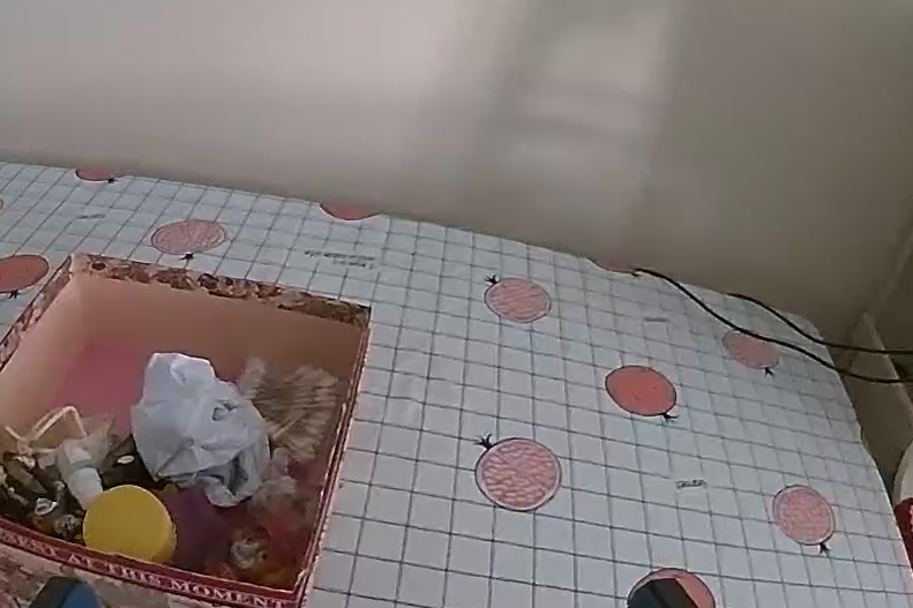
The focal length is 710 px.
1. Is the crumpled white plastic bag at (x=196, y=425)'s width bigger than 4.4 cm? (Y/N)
Y
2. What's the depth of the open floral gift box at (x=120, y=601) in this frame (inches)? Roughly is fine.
14 in
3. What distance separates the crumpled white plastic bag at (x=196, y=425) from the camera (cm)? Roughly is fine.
42 cm
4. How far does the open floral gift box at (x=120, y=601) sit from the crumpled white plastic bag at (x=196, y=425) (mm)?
117 mm
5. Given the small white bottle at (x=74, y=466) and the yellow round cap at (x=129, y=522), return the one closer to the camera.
The yellow round cap
